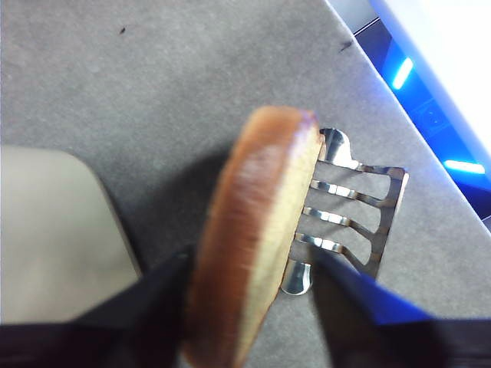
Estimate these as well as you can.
1. Is the slice inside 2.7 inches of the manipulator's finger tips?
Yep
